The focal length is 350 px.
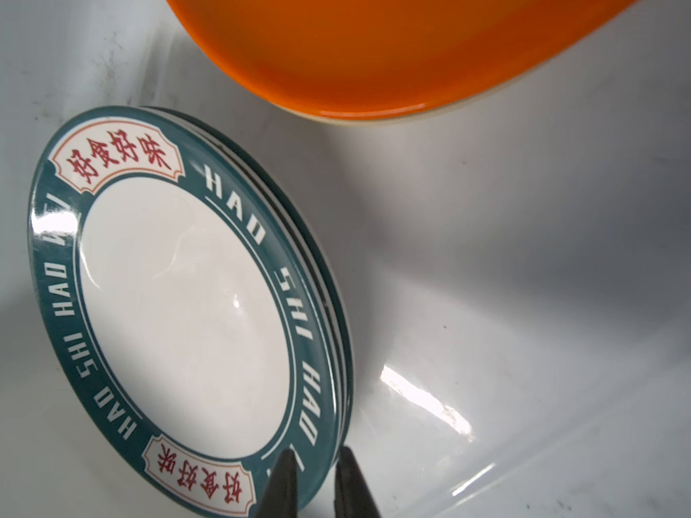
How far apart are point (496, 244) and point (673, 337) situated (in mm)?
46

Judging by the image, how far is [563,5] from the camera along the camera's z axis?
0.206 feet

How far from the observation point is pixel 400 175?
0.11 m

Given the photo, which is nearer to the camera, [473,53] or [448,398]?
[473,53]

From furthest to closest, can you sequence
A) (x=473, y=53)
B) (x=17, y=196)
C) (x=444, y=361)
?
(x=17, y=196) > (x=444, y=361) > (x=473, y=53)

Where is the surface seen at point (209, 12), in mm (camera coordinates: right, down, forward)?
(-35, -59, 87)

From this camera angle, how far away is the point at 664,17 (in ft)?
0.27

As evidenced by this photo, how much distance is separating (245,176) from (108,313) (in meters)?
0.12

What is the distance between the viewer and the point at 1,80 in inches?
5.05

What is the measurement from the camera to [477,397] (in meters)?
0.12

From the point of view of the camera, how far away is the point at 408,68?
74mm

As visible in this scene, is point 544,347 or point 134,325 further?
point 134,325

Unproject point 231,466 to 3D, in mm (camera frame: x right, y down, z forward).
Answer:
(-54, 92, 158)

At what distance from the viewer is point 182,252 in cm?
13.8

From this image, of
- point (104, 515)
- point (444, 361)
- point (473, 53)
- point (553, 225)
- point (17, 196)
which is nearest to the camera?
point (473, 53)

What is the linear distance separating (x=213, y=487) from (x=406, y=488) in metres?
0.09

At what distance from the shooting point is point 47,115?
5.85 inches

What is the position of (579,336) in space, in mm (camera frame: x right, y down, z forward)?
(64, 20, 105)

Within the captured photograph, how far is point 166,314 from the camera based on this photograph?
154mm

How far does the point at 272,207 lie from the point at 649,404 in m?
0.12

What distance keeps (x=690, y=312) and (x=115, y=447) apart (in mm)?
235

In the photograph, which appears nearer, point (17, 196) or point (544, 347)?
point (544, 347)

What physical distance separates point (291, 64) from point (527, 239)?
7.6 centimetres
